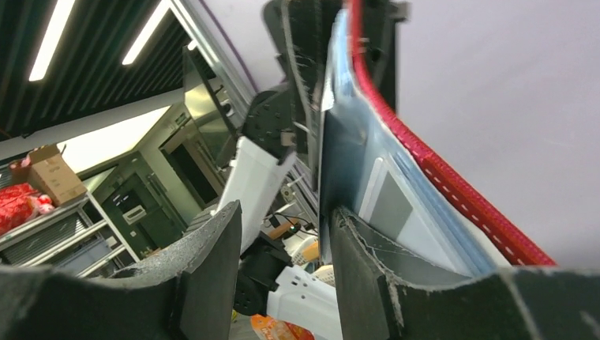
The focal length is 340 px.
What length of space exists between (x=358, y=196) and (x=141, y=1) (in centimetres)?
323.5

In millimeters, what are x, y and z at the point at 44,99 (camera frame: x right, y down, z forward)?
(-2329, -644, 2999)

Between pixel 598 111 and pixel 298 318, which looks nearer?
pixel 298 318

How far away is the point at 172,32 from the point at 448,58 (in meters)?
3.49

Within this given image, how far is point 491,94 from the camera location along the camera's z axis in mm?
542

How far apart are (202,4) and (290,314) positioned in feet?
2.12

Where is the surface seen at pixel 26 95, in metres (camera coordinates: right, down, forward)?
(-2.341, -0.638, 2.807)

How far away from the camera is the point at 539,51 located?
492 mm

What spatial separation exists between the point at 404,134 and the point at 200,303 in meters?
0.07

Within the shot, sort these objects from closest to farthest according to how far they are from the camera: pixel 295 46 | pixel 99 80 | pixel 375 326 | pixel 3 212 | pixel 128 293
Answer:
1. pixel 128 293
2. pixel 375 326
3. pixel 295 46
4. pixel 3 212
5. pixel 99 80

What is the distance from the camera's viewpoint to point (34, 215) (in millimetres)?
2889

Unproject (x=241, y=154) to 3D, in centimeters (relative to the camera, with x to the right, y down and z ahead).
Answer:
(-6.4, -1.7, 36.7)

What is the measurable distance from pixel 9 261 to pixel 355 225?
3834 mm

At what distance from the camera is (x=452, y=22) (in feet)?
1.72

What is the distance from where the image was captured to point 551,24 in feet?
1.55

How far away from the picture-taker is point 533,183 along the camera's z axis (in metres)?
0.57

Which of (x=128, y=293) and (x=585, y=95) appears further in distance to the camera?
(x=585, y=95)

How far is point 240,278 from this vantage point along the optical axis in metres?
0.43

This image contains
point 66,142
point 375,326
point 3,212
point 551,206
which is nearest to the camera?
point 375,326

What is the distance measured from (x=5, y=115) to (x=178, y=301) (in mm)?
3823

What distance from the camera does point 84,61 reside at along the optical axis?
2915 millimetres

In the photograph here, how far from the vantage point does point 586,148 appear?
51.3cm

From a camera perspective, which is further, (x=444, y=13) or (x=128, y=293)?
(x=444, y=13)
